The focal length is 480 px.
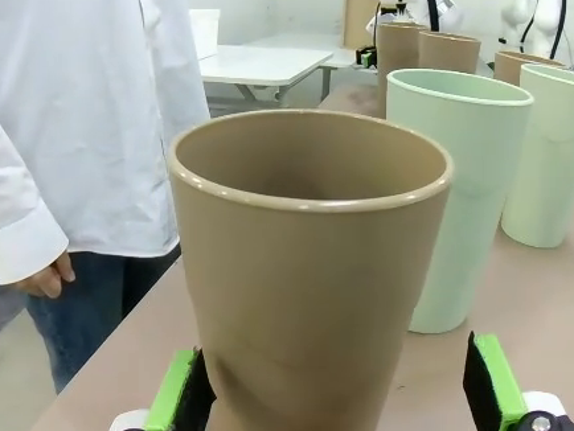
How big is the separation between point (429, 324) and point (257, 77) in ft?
3.070

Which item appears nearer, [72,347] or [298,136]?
[298,136]

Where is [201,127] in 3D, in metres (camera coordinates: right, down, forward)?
(-0.027, -0.028, 0.147)

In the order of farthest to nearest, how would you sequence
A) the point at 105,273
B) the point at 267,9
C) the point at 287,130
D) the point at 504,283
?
the point at 267,9 → the point at 105,273 → the point at 504,283 → the point at 287,130

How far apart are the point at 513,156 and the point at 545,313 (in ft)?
0.467

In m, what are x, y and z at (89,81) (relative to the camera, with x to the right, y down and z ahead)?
(-0.218, -0.147, 0.484)

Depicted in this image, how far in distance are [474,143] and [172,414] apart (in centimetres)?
19.6

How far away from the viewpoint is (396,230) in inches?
4.37

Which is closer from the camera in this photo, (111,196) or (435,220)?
(435,220)

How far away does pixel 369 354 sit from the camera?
13.3 centimetres

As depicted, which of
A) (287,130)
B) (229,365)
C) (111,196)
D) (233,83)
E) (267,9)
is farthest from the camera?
(267,9)

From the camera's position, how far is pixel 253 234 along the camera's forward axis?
108 millimetres

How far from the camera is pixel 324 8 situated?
344.3 centimetres

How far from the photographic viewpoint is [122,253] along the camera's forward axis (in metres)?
0.553

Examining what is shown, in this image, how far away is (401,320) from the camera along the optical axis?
0.446ft

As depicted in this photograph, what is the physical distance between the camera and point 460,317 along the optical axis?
1.004 feet

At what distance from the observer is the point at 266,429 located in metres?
0.147

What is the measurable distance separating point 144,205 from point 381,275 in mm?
471

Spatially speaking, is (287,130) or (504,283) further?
(504,283)

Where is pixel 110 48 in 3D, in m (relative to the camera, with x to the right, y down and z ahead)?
(-0.196, -0.185, 0.486)

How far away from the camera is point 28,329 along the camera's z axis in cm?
157.0

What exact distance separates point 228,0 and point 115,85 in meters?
2.469
